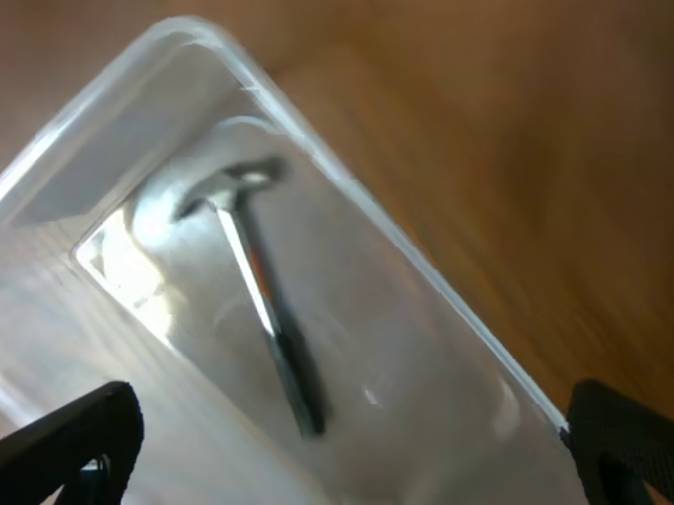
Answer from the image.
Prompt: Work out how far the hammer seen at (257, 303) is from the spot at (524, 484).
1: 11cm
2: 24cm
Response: 2

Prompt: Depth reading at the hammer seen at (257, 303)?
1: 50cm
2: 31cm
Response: 2

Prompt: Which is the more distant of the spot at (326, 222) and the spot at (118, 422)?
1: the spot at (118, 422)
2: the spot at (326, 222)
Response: 2

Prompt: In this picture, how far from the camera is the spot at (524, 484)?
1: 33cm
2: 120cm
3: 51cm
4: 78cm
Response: 1

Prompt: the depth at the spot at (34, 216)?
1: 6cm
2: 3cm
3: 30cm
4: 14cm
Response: 3

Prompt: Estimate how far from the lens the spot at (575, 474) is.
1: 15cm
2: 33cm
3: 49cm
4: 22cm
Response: 2

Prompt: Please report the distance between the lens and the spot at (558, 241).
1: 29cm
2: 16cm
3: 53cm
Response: 1

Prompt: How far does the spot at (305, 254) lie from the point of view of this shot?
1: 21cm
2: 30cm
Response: 2

